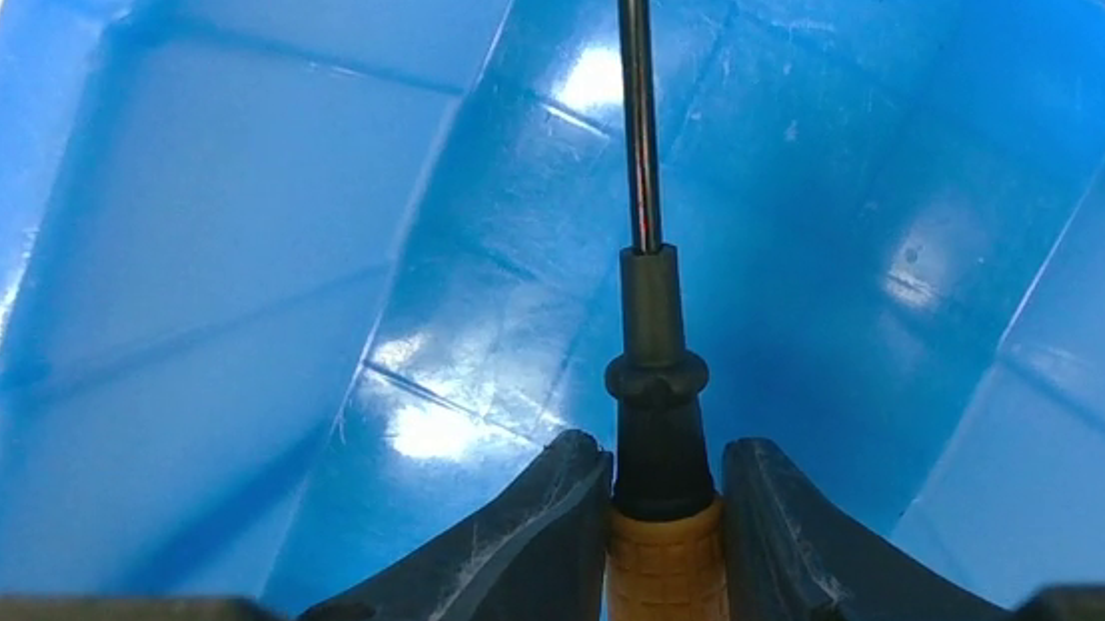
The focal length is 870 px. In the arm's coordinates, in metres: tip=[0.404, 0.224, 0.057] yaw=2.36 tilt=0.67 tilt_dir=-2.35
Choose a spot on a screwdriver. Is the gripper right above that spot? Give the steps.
Screwdriver: pixel (666, 588)
Going straight down, the gripper lands at: (663, 448)
Error right in the picture ≈ 0.001 m
Error up in the picture ≈ -0.018 m
Picture right, in the arm's axes = (cos(yaw), sin(yaw)) = (cos(2.36), sin(2.36)) = (-0.710, 0.704)
Picture up, in the arm's axes = (-sin(yaw), cos(yaw)) = (-0.704, -0.710)
Move = error right × picture right + error up × picture up = 0.001 × (-0.710, 0.704) + (-0.018) × (-0.704, -0.710) = (0.012, 0.013) m
Goal = tip + move = (0.404, 0.224) + (0.012, 0.013) = (0.416, 0.237) m
Length of the move = √(0.012² + 0.013²) = 0.018 m
Lined up (within 0.02 m)? 0.018 < 0.02, so yes
